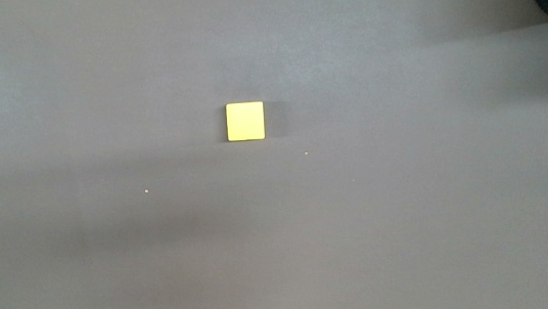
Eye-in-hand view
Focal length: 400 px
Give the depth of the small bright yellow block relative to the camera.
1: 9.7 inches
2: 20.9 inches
2
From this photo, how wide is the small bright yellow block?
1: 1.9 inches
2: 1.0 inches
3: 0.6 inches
1
